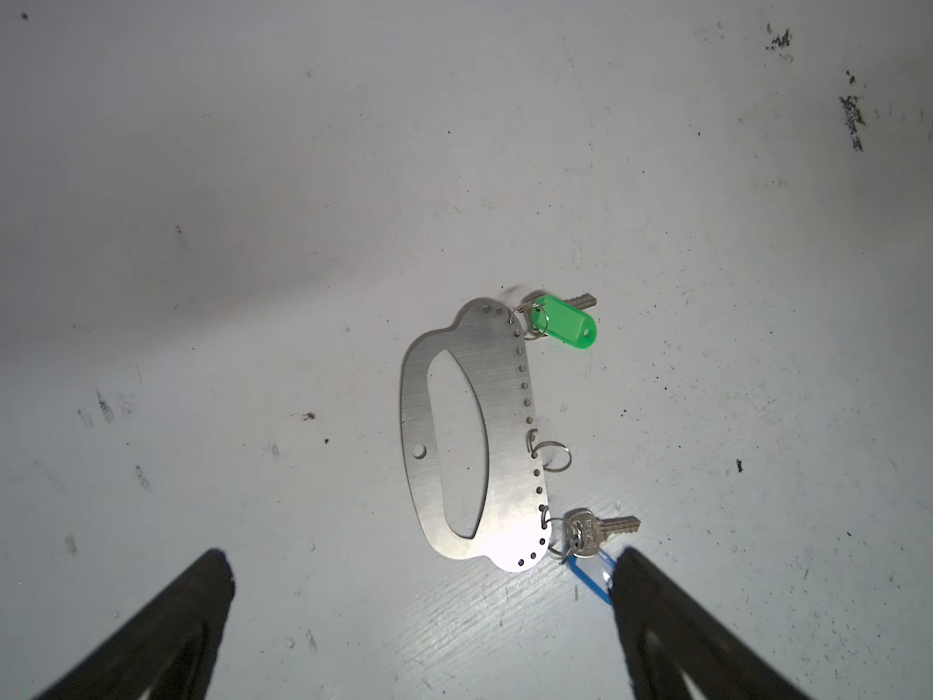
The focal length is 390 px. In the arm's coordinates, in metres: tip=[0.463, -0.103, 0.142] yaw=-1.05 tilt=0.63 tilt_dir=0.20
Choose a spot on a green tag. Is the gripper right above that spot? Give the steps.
Green tag: at (563, 322)
Spot straight below the gripper: (361, 468)
Offset right in the picture ≈ 0.126 m
Offset up in the picture ≈ 0.081 m
Picture right, in the arm's axes = (cos(yaw), sin(yaw)) = (cos(-1.05), sin(-1.05)) = (0.498, -0.867)
Picture up, in the arm's axes = (-sin(yaw), cos(yaw)) = (0.867, 0.498)
Move = offset right × picture right + offset up × picture up = 0.126 × (0.498, -0.867) + 0.081 × (0.867, 0.498) = (0.133, -0.069) m
Target = tip + move = (0.463, -0.103) + (0.133, -0.069) = (0.596, -0.172) m
Length of the move = √(0.133² + (-0.069)²) = 0.150 m
Lined up (within 0.02 m)? 0.150 ≥ 0.02, so no
